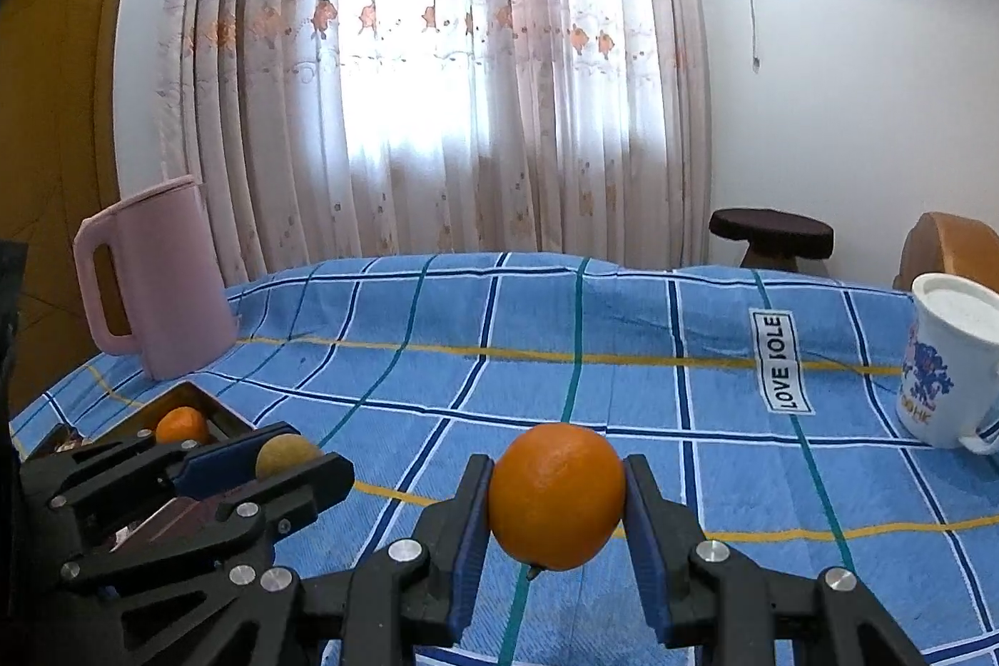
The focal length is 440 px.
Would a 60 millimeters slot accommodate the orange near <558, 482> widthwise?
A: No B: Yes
B
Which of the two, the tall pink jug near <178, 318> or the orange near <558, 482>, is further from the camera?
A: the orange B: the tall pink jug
B
